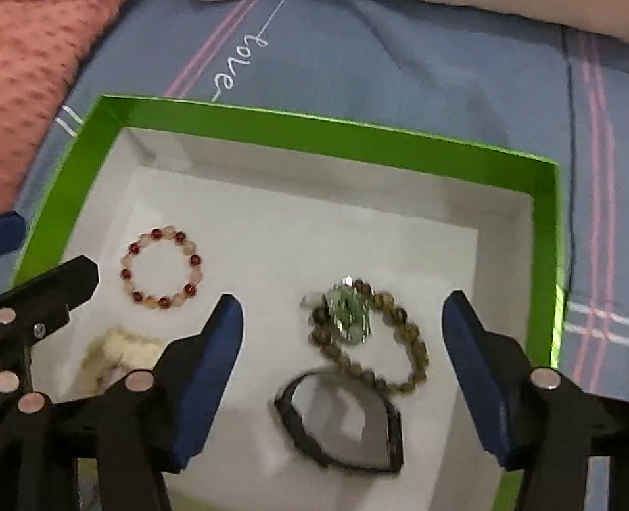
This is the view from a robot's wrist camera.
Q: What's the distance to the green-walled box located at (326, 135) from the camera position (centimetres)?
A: about 19.8 cm
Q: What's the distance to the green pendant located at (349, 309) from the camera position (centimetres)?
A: about 21.1 cm
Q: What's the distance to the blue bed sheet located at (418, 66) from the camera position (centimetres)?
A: about 27.7 cm
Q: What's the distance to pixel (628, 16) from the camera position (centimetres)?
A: about 21.4 cm
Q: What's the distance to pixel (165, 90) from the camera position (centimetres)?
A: about 29.9 cm
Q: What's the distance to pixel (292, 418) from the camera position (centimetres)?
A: about 19.7 cm
